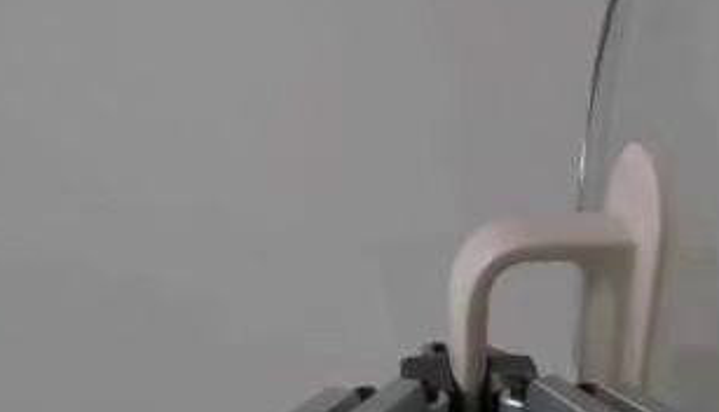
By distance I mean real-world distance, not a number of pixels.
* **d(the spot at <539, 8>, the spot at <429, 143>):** 14.0 cm
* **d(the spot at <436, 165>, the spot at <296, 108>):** 12.5 cm
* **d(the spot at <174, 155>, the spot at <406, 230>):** 20.9 cm
